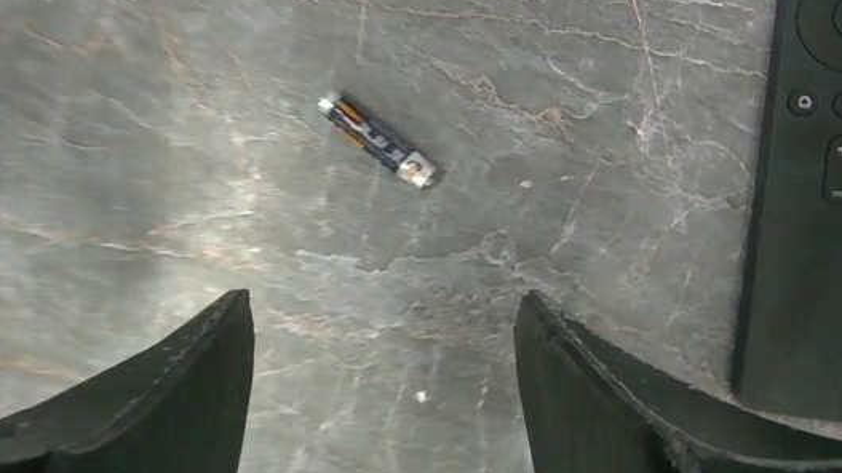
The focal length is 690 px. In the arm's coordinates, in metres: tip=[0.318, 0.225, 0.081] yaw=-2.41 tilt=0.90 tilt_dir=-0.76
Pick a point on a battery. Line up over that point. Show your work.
Battery: at (379, 141)
Spot straight below the gripper: (408, 279)
Offset right in the image: about -0.008 m
Offset up in the image: about 0.043 m
Image right, in the arm's axes = (cos(yaw), sin(yaw)) = (cos(-2.41), sin(-2.41)) = (-0.744, -0.668)
Image up, in the arm's axes = (-sin(yaw), cos(yaw)) = (0.668, -0.744)
Move = offset right * image right + offset up * image up = -0.008 * (-0.744, -0.668) + 0.043 * (0.668, -0.744) = (0.035, -0.027) m
Goal = tip + move = (0.318, 0.225) + (0.035, -0.027) = (0.353, 0.198) m
Distance to move = sqrt(0.035^2 + (-0.027)^2) = 0.044 m
Lined up before moving (within 0.02 m)? 0.044 >= 0.02, so no
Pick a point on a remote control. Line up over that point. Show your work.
Remote control: at (836, 152)
Spot straight below the gripper: (408, 279)
Offset right in the image: about 0.123 m
Offset up in the image: about 0.039 m
Image right, in the arm's axes = (cos(yaw), sin(yaw)) = (cos(-2.41), sin(-2.41)) = (-0.744, -0.668)
Image up, in the arm's axes = (-sin(yaw), cos(yaw)) = (0.668, -0.744)
Move = offset right * image right + offset up * image up = 0.123 * (-0.744, -0.668) + 0.039 * (0.668, -0.744) = (-0.065, -0.111) m
Goal = tip + move = (0.318, 0.225) + (-0.065, -0.111) = (0.253, 0.114) m
Distance to move = sqrt((-0.065)^2 + (-0.111)^2) = 0.129 m
Lined up before moving (within 0.02 m)? 0.129 >= 0.02, so no
